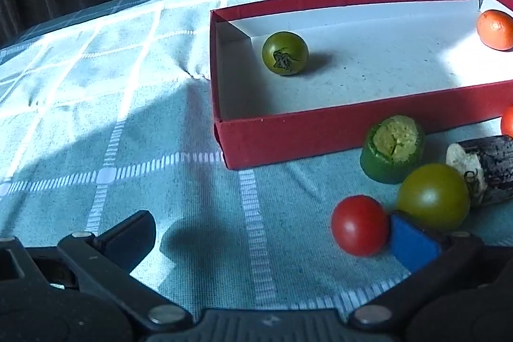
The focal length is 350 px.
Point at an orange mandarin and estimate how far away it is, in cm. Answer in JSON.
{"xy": [497, 29], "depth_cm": 26.6}
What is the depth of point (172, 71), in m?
0.297
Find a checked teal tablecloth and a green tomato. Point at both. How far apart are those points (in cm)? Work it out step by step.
Checked teal tablecloth: at (91, 122), depth ≈ 25.0 cm
Green tomato: at (285, 53), depth ≈ 24.6 cm
Difference across the image ≈ 15.8 cm
Depth difference = 25.0 - 24.6 = 0.4 cm
Straight-line distance = sqrt(difference across the image^2 + depth difference^2) = sqrt(15.8^2 + 0.4^2) = 15.8 cm
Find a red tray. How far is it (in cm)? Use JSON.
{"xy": [406, 101], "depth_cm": 17.6}
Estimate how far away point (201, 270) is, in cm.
14.6
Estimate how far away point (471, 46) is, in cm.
28.8
